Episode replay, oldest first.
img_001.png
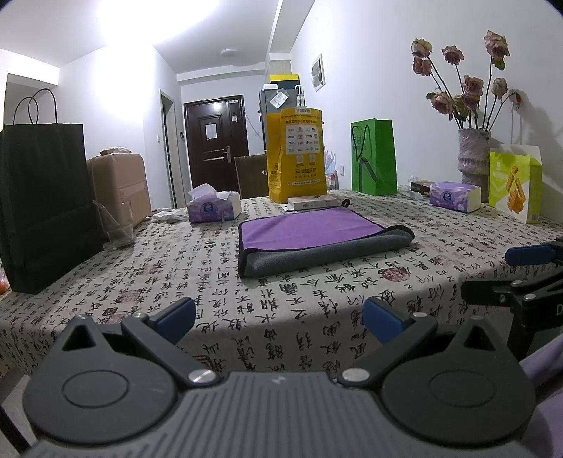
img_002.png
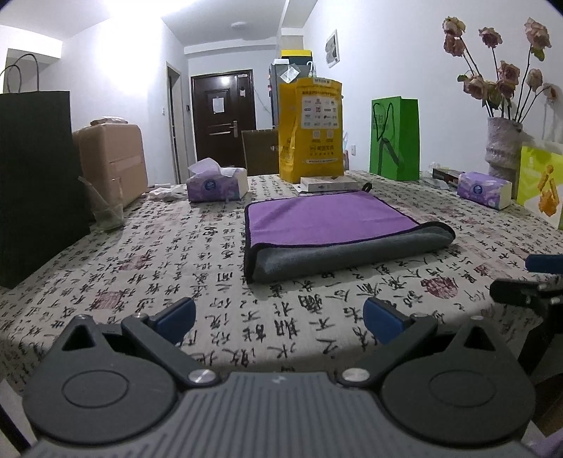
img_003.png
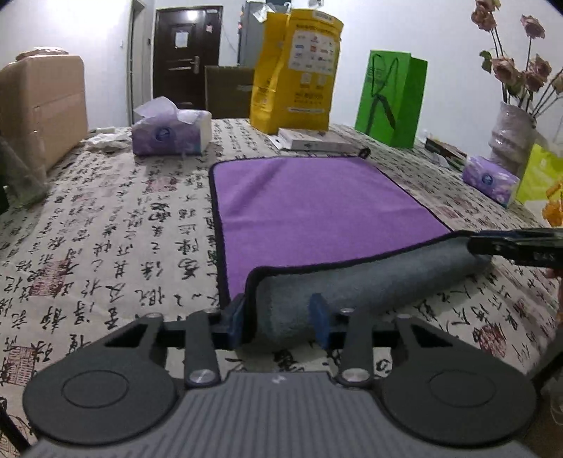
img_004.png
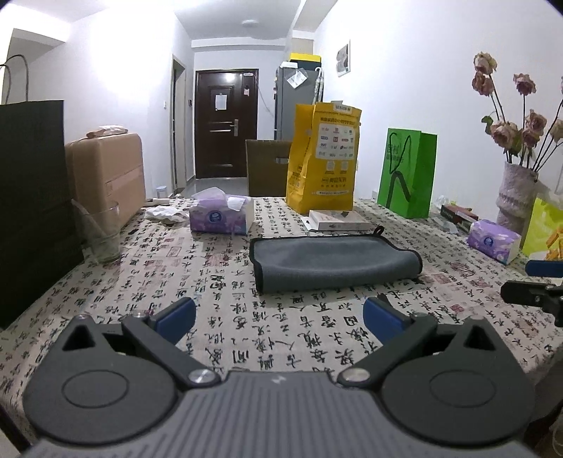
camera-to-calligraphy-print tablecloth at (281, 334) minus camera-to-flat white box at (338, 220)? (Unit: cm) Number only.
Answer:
-31.8
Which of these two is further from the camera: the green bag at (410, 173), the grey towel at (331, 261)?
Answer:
green bag
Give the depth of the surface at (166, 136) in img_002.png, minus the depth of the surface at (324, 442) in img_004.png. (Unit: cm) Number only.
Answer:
308.7
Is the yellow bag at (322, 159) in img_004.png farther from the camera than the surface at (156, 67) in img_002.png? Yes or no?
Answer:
No.
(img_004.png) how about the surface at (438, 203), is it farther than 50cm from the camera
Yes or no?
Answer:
Yes.
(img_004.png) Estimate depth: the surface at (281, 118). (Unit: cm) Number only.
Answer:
304.9
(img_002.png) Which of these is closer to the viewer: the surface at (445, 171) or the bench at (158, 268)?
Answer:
bench at (158, 268)
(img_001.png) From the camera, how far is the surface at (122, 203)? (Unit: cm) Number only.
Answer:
56.2
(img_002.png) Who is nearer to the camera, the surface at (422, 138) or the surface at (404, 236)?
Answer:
surface at (404, 236)
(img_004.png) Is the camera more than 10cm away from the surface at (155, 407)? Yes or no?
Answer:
No.
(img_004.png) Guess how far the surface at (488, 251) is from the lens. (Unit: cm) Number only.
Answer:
49.9
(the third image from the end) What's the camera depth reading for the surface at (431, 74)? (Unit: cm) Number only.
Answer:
93.1
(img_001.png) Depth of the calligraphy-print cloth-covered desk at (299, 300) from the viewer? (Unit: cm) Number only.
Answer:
30.0
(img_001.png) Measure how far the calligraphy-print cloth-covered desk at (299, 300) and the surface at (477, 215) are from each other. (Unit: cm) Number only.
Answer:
56.4
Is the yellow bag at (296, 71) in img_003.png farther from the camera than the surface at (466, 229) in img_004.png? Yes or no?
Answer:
No.
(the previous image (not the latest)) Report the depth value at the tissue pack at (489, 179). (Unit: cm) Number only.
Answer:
43.1
